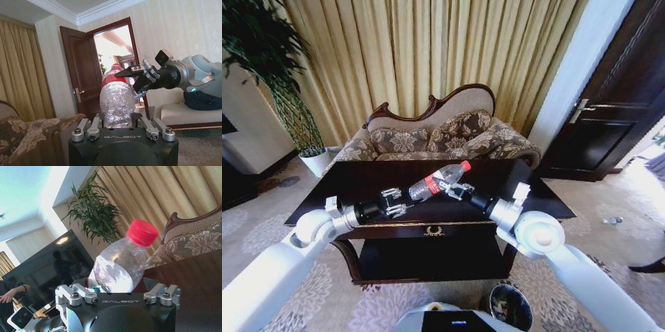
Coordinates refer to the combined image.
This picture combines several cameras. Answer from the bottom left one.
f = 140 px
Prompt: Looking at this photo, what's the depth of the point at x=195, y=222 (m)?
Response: 1.49 m.

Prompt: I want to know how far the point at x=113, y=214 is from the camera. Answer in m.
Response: 2.33 m.

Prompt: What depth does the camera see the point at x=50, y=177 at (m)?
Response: 2.28 m.

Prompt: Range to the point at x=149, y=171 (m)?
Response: 2.06 m.

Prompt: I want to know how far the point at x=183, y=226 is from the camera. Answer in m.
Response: 1.57 m.

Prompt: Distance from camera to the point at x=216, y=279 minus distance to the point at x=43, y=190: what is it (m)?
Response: -2.12 m.

